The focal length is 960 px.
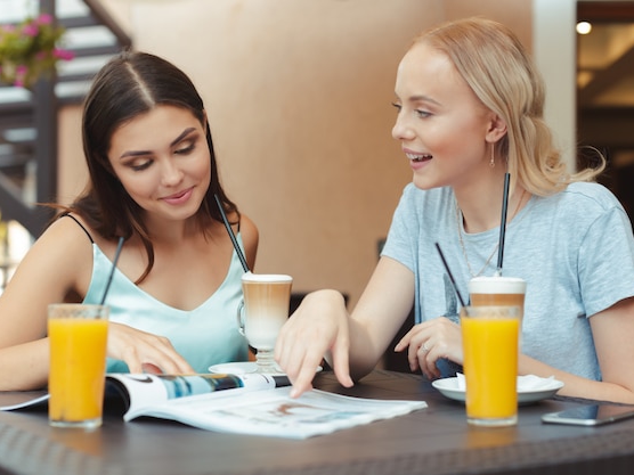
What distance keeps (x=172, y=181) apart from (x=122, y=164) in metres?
0.12

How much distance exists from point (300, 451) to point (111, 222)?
46.3 inches

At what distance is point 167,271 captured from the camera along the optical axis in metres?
2.13

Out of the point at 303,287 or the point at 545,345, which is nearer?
the point at 545,345

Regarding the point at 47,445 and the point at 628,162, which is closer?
the point at 47,445

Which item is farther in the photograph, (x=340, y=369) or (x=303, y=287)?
(x=303, y=287)

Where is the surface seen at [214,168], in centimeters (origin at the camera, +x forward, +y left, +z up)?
(221, 23, 16)

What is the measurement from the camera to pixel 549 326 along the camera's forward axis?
1786 mm

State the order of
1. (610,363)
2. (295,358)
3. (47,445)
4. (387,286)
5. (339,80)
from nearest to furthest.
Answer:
(47,445) < (295,358) < (610,363) < (387,286) < (339,80)

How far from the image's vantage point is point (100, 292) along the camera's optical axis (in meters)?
2.04

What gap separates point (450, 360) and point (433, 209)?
1.94 feet

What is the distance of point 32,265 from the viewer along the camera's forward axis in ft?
6.29

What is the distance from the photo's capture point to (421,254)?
2028mm

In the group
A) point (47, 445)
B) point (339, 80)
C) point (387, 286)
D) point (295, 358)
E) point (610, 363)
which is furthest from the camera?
point (339, 80)

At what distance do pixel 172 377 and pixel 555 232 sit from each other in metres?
0.84

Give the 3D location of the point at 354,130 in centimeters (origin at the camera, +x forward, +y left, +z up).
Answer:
(545, -21, 61)

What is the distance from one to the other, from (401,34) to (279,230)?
52.0 inches

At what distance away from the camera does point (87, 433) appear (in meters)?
1.11

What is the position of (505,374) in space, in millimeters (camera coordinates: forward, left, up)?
(1150, -227, -164)

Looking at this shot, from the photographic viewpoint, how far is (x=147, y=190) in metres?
1.94

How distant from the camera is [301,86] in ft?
18.4

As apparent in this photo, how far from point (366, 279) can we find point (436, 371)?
390 cm

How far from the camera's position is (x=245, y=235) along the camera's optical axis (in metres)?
2.30
